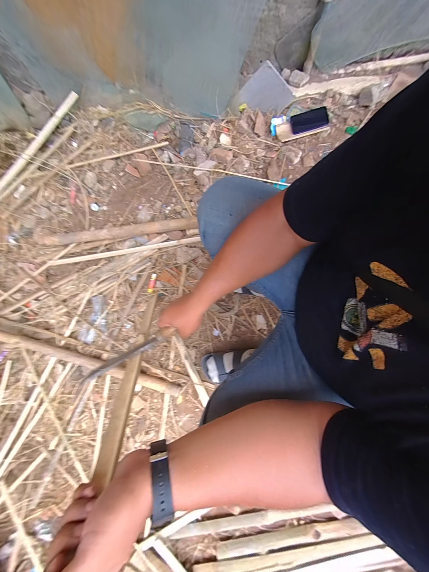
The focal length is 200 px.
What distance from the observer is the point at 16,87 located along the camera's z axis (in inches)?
34.30

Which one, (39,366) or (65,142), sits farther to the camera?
(65,142)

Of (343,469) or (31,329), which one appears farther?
(31,329)

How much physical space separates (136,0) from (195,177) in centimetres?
54.4

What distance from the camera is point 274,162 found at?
840 mm

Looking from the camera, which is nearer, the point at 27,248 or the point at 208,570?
the point at 208,570

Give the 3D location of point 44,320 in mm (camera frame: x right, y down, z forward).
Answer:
(-624, 128, 749)

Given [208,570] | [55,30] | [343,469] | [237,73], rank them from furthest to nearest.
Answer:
[237,73], [55,30], [208,570], [343,469]

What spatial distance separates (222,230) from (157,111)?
2.694 ft

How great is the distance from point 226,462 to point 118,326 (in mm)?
628

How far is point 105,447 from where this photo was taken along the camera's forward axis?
0.287 m

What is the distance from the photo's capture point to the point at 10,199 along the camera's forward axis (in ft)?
2.672

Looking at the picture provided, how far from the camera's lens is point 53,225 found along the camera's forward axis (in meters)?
0.836

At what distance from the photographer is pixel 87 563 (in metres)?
0.169

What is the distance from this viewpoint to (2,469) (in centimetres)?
64.2

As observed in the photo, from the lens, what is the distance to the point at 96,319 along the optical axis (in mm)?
739

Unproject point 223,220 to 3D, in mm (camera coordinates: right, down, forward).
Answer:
(17, -126, 391)

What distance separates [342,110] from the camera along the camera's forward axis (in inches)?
32.51

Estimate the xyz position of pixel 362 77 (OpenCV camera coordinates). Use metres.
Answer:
(0.592, -0.836, 0.818)

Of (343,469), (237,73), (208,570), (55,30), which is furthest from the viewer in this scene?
(237,73)

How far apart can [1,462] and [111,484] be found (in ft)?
2.613

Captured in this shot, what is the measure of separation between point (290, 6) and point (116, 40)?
611 millimetres

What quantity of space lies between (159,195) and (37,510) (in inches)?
46.78
